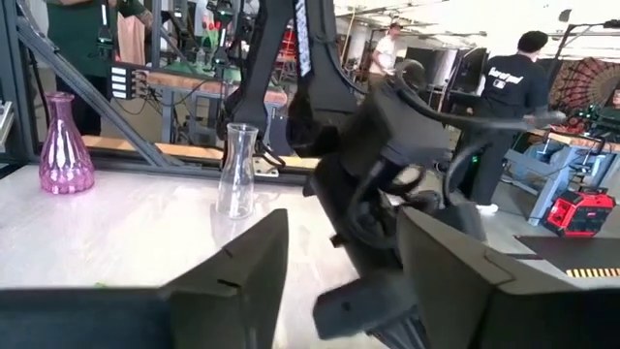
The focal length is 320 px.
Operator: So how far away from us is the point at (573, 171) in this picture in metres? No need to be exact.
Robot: Approximately 2.7 metres
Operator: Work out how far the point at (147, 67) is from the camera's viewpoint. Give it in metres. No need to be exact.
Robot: Approximately 1.8 metres
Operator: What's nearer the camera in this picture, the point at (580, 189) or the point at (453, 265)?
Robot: The point at (453, 265)
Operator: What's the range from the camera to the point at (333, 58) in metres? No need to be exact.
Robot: Approximately 0.4 metres
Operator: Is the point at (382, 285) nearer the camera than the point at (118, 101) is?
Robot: Yep
